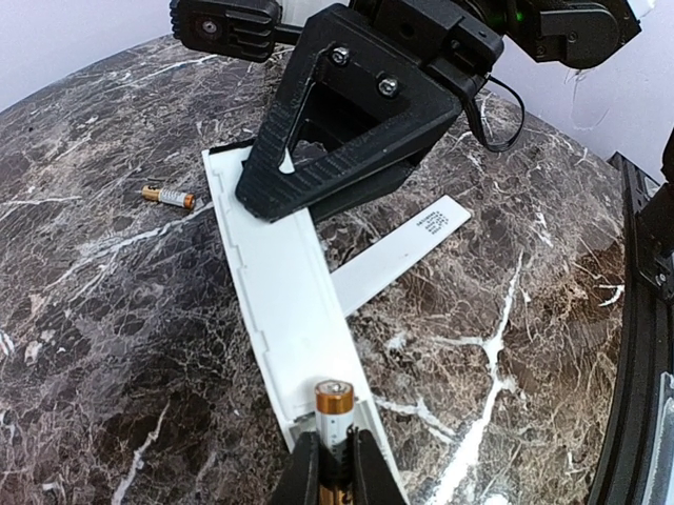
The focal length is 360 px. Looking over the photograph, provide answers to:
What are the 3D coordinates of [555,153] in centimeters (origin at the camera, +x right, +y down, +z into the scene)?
(29.6, -13.1, 39.4)

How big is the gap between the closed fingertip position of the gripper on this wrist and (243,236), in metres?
0.068

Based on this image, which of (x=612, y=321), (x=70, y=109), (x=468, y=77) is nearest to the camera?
(x=468, y=77)

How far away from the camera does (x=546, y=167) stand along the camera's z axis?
36.4 centimetres

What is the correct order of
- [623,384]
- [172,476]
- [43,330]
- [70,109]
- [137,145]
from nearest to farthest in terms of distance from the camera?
[172,476], [43,330], [623,384], [137,145], [70,109]

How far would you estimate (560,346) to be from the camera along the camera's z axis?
0.714 feet

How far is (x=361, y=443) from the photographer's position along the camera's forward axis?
81 mm

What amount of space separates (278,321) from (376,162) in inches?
2.33

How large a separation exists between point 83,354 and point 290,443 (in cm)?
15.3

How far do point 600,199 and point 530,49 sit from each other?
29.3 centimetres

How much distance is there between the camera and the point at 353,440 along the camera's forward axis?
0.085 metres

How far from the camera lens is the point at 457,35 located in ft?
0.354

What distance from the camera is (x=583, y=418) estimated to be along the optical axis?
18.5 cm

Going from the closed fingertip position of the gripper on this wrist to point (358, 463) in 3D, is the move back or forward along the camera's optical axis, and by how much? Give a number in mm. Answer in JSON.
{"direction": "back", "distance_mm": 20}

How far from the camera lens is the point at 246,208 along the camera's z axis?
0.108 m

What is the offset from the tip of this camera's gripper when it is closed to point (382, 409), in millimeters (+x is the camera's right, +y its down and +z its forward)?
(27, 30, 89)

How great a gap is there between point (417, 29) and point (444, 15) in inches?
0.46

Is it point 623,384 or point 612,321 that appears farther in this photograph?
point 612,321

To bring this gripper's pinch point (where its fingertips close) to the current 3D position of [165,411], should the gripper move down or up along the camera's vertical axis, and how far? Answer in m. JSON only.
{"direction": "down", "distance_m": 0.028}

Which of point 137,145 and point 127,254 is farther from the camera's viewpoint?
point 137,145

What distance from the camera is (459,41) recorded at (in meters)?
0.111

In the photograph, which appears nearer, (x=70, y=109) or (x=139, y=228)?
(x=139, y=228)

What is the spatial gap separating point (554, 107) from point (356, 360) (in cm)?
59.0

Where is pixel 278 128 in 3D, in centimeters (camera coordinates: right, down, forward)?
(-1.6, -4.0, 11.1)

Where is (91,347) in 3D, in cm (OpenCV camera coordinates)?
(-13.9, 5.5, 17.5)

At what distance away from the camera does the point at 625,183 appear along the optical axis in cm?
39.1

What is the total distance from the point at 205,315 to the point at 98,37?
508mm
